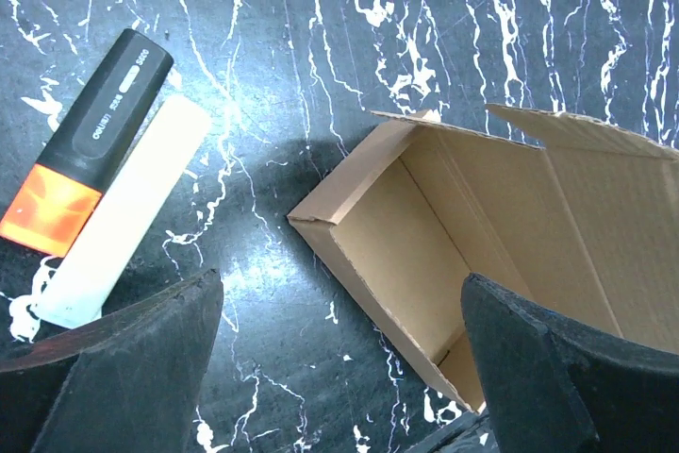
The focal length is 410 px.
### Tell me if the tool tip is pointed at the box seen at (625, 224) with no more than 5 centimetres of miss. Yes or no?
no

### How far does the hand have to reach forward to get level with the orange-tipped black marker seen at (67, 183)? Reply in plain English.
Estimated 4.2 centimetres.

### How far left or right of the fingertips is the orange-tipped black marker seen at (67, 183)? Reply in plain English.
From here, 11.6 centimetres to the left.

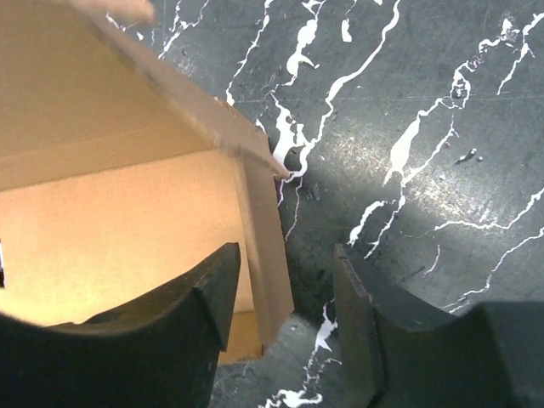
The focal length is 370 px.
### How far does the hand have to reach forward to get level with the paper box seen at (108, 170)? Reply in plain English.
Estimated 6.8 centimetres.

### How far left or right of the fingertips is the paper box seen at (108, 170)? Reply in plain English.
From here, 10.1 centimetres to the left.

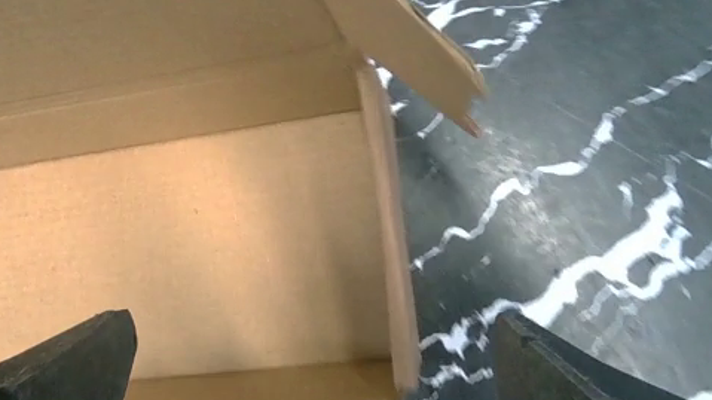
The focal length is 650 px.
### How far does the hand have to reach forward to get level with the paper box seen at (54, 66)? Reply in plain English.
Estimated 6.1 centimetres.

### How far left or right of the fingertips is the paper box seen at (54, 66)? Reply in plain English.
From here, 6.5 centimetres to the left.

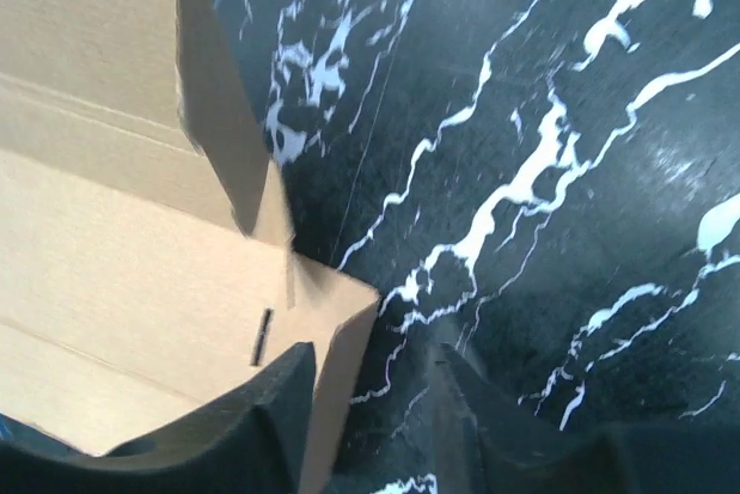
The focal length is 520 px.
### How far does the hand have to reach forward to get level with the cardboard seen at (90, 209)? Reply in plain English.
Estimated 11.7 centimetres.

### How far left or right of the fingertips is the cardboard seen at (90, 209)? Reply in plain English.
From here, 14.4 centimetres to the left.

